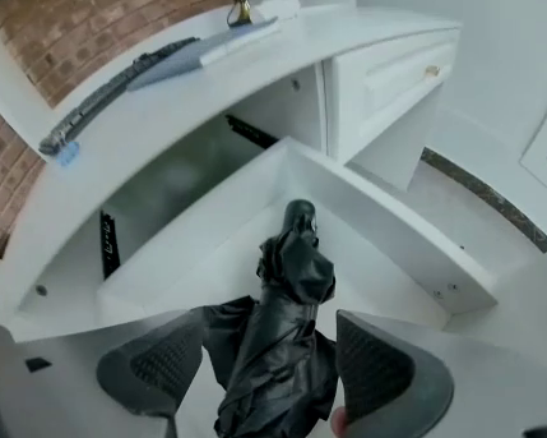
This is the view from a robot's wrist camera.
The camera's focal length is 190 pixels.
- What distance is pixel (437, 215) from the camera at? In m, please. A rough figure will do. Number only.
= 0.69
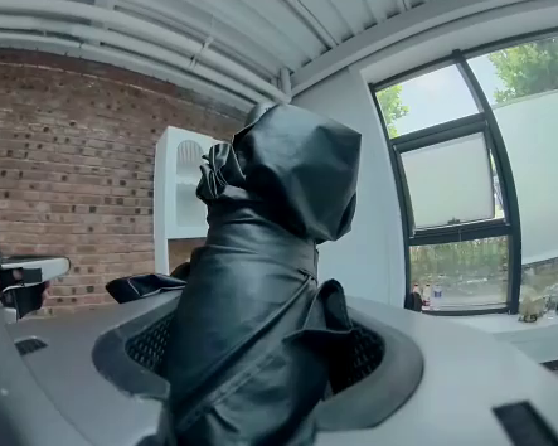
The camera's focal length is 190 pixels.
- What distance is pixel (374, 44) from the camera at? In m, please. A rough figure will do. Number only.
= 1.16
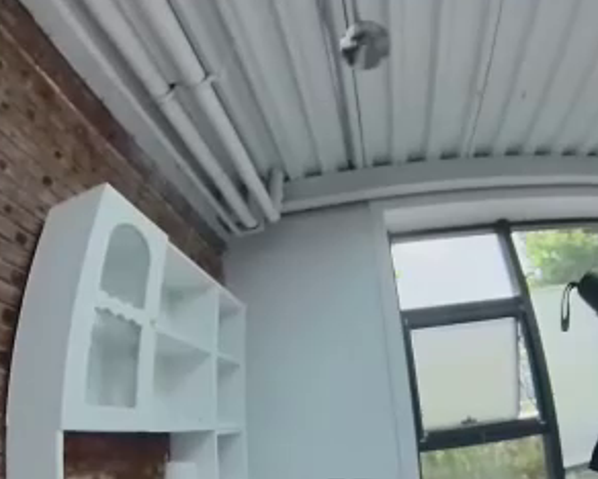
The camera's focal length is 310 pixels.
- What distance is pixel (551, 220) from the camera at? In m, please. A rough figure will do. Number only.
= 2.12
